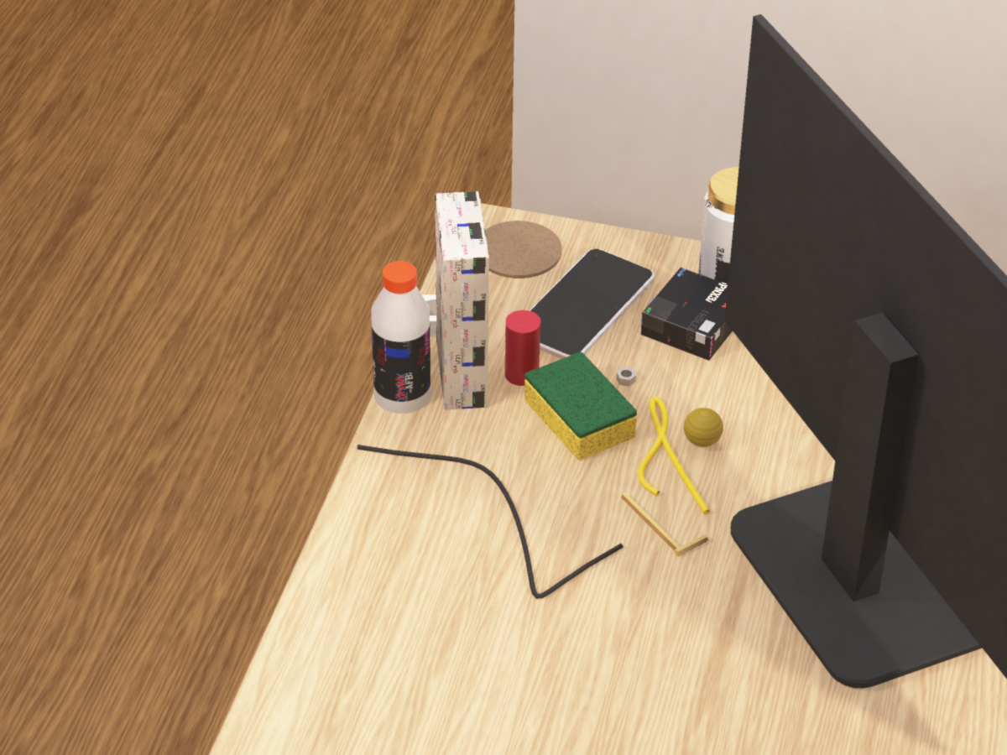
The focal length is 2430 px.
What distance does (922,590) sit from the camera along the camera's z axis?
2.068 meters

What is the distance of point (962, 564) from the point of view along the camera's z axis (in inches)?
75.43

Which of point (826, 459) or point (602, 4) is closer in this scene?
point (826, 459)

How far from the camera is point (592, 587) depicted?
2.081 m

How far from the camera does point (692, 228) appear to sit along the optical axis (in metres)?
2.754

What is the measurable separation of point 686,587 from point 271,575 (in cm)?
135.1

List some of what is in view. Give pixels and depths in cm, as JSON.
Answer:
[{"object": "coaster", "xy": [522, 249], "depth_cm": 241.7}, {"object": "cylinder", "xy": [521, 345], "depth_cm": 223.8}]

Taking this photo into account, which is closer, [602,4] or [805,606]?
[805,606]

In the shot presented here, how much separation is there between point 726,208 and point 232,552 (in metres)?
1.298

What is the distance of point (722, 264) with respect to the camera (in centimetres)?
233.0

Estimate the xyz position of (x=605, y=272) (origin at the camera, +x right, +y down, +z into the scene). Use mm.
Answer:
(100, -103, 2385)

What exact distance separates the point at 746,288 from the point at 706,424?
129 millimetres

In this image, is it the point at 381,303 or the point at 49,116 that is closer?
the point at 381,303

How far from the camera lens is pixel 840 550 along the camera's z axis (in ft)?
6.741

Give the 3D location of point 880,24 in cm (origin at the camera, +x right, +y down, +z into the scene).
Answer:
(39.0, -36.5, 251.7)

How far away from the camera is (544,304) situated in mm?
2348

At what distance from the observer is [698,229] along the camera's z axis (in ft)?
9.030

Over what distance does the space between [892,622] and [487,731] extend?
35.7 cm
